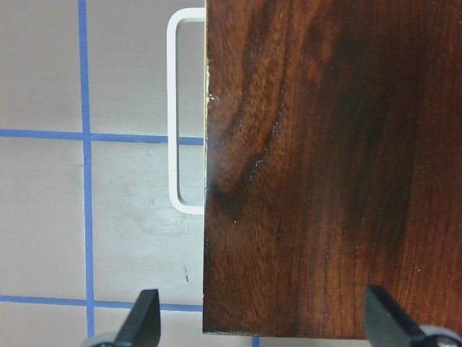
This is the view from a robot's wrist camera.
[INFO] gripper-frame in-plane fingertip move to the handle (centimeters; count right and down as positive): (-4.3, -17.1)
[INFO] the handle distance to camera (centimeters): 26.2
